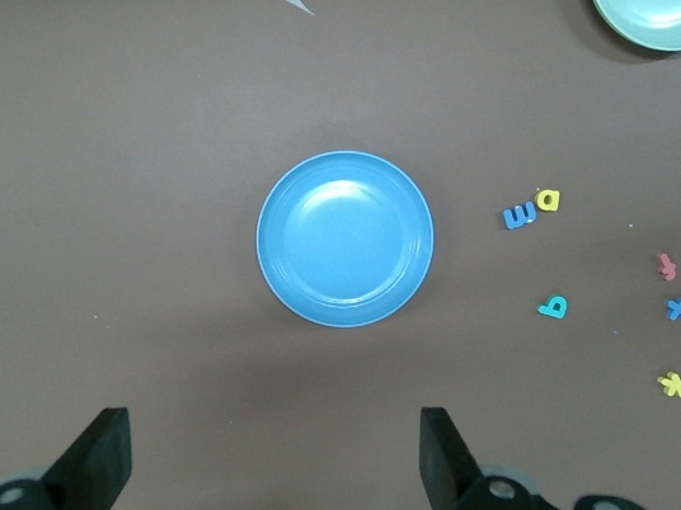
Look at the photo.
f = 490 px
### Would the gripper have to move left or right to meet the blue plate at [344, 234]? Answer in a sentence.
Relative to the gripper, the blue plate at [344, 234] is on the right.

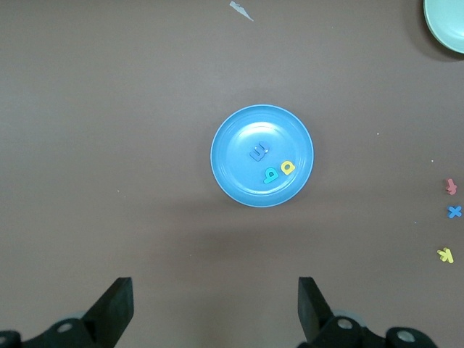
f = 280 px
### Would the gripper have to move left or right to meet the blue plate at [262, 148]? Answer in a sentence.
Relative to the gripper, the blue plate at [262, 148] is on the right.

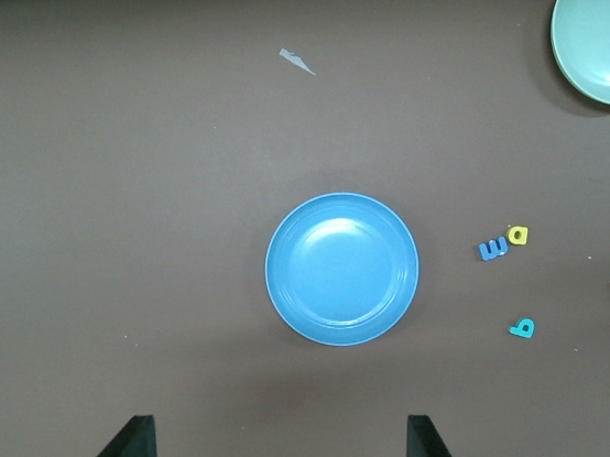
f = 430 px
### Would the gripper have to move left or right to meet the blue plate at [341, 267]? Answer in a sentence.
Relative to the gripper, the blue plate at [341, 267] is on the right.

